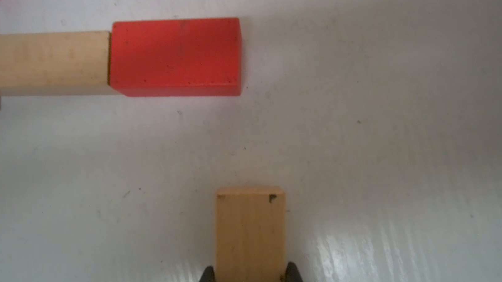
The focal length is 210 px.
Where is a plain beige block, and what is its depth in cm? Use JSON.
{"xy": [36, 63], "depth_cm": 10.5}
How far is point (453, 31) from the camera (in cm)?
10.1
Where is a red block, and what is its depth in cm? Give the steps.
Pixel: (172, 58)
Edge pixels: (110, 57), (241, 56)
Size in the image = sqrt((241 - 110)**2 + (57 - 56)**2) = 131 px
True size ~ 6.2 cm
Depth = focal length * true size / size in the image = 210 * 6.2 / 131 = 9.9 cm
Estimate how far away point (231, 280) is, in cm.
8.3
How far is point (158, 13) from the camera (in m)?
0.112
